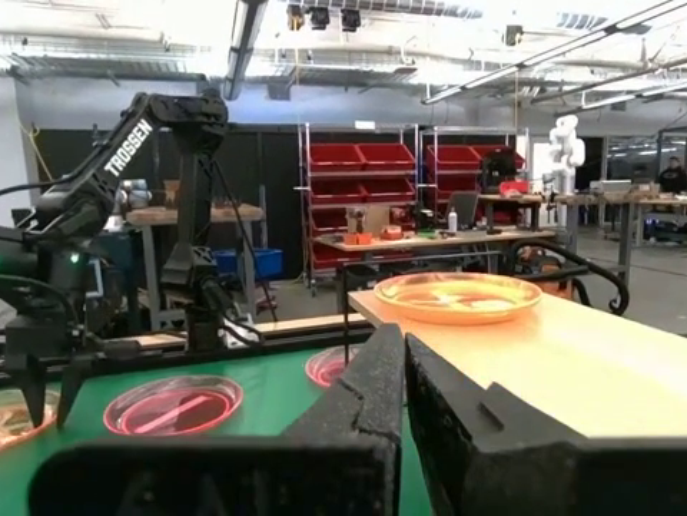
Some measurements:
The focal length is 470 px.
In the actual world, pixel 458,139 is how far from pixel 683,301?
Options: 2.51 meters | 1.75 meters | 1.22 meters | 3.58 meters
2.51 meters
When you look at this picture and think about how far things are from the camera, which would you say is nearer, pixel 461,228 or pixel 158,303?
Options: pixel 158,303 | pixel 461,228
pixel 158,303
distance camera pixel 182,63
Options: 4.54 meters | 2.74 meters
4.54 meters
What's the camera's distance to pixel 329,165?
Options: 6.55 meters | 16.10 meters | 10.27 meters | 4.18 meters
4.18 meters
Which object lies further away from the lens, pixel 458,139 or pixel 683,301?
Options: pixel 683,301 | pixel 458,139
pixel 458,139
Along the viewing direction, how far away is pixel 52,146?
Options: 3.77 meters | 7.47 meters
3.77 meters
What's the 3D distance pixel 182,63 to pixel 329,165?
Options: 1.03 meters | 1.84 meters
1.84 meters
